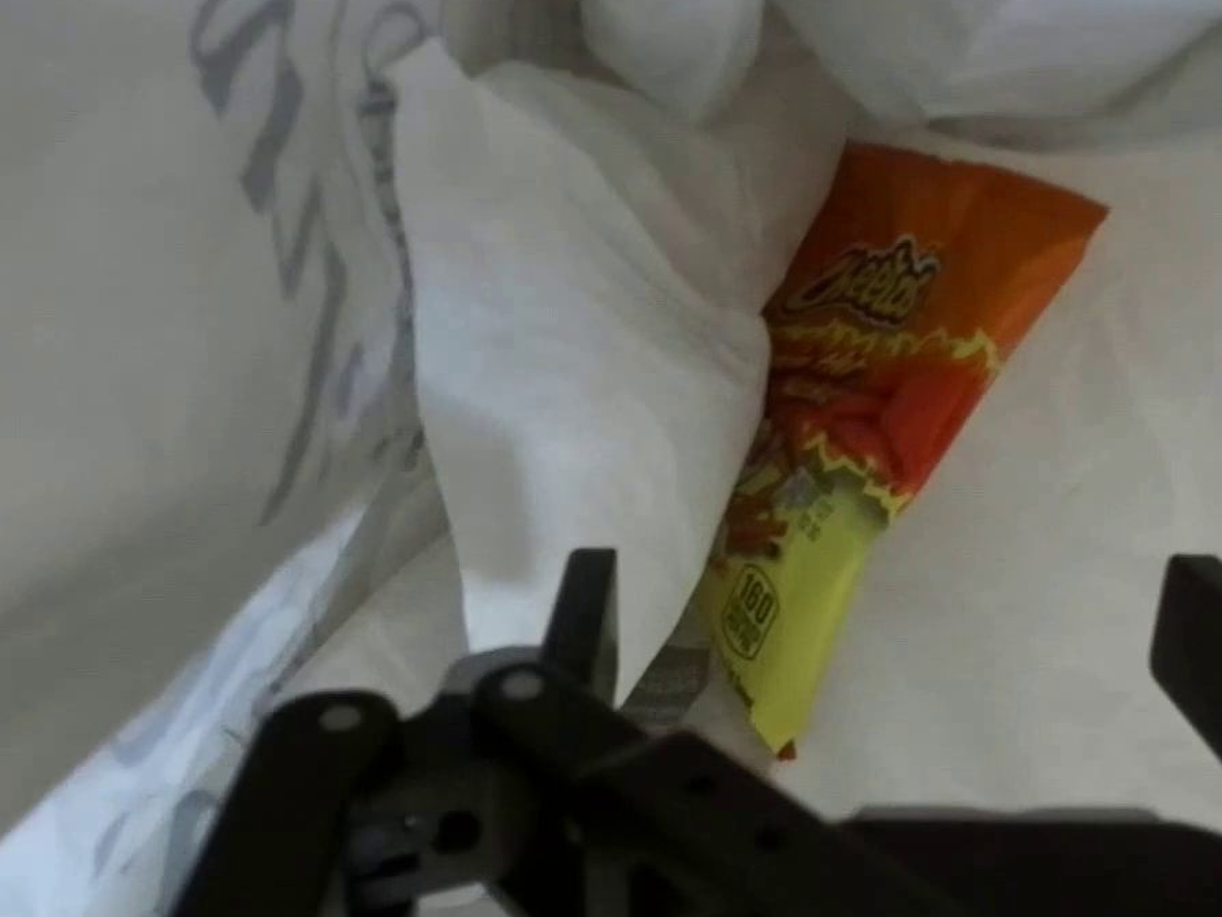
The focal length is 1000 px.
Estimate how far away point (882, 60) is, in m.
0.171
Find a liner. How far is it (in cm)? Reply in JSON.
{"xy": [607, 294], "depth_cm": 18.5}
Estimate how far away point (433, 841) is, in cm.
11.3
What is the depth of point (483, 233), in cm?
16.2
